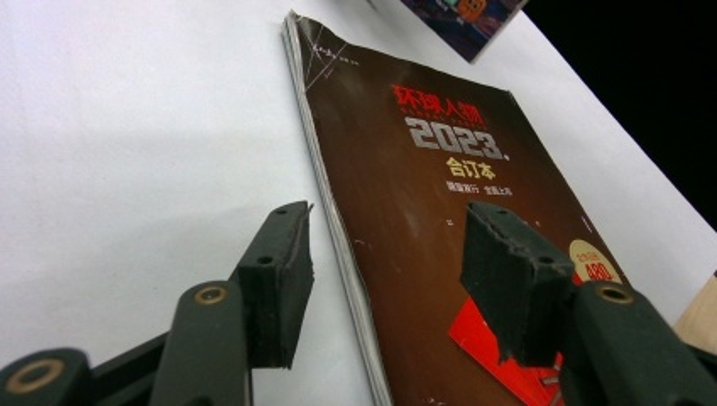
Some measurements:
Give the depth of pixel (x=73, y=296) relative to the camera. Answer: Around 0.101 metres
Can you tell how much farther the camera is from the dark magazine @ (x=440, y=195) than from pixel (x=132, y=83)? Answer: Around 0.050 metres
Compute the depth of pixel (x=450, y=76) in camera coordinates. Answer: Around 0.285 metres
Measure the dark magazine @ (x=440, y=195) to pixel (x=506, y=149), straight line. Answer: Around 0.098 metres
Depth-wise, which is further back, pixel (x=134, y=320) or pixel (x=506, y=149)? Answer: Pixel (x=506, y=149)
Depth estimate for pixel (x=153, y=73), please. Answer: Around 0.155 metres
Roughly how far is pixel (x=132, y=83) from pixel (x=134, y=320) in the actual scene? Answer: Around 0.096 metres
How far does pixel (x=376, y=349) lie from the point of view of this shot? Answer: Around 0.126 metres
